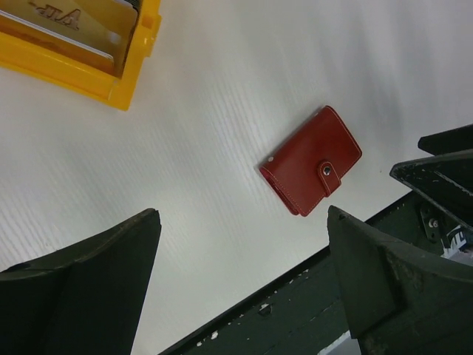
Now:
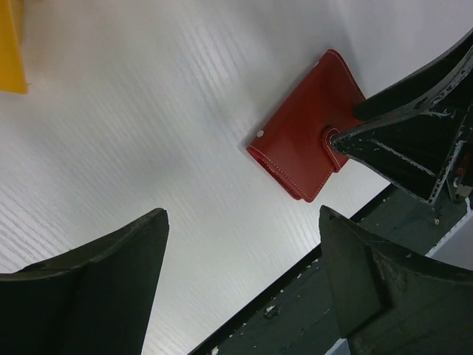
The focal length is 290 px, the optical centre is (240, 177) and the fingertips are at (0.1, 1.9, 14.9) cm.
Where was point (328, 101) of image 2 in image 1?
[323, 142]
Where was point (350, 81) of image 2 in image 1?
[341, 130]
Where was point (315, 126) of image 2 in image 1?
[313, 158]
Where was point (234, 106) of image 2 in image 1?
[254, 137]
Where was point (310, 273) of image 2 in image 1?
[301, 281]
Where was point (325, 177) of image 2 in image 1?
[318, 199]
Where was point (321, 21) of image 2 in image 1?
[322, 86]
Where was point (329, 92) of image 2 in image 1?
[325, 136]
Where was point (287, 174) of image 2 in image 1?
[289, 192]
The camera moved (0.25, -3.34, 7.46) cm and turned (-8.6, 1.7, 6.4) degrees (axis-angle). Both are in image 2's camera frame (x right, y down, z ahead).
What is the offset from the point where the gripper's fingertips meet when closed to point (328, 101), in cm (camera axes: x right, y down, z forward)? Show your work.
In image 1: (323, 142)
Lens distortion: small
With the camera's turn undone = (323, 142) rotated by (8.6, -1.7, -6.4) degrees = (309, 88)
Disparity in x = 309 - 328 = -19 px
Pixels from centre = 309 - 240 = 69 px
Depth = (focal length · move right - pixels from centre · move ahead) / disparity = (290 · 0.25 - 69 · 7.46) / (-19) = (72.5 - 514.74) / (-19) = -442.24 / (-19) = 23.3 cm
Right of the camera = (x - centre x) · depth / focal length = (328 - 240) · 23.3 / 290 = 7.1 cm
Down from the camera = (y - centre y) · depth / focal length = (101 - 177) · 23.3 / 290 = -6.1 cm
Offset = (right, down, depth) - fingertips = (7.1, -6.1, 23.3) - (0.1, 1.9, 14.9) = (7.0, -8.0, 8.4) cm
Would closing now pinch that exact spot? no
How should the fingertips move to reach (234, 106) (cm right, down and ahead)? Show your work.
In image 1: (254, 137)
Lens distortion: small
With the camera's turn undone = (254, 137) rotated by (8.6, -1.7, -6.4) degrees = (239, 91)
Disparity in y = 91 - 106 = -15 px
Pixels from centre = 91 - 177 = -86 px
Depth = (focal length · move down - pixels from centre · move ahead) / disparity = (290 · (-3.34) - (-86) · 7.46) / (-15) = (-968.6 - (-641.56)) / (-15) = -327.04 / (-15) = 21.8 cm
Right of the camera = (x - centre x) · depth / focal length = (234 - 240) · 21.8 / 290 = -0.5 cm
Down from the camera = (y - centre y) · depth / focal length = (106 - 177) · 21.8 / 290 = -5.3 cm
Offset = (right, down, depth) - fingertips = (-0.5, -5.3, 21.8) - (0.1, 1.9, 14.9) = (-0.6, -7.2, 6.9) cm
Would closing now pinch that exact spot? no
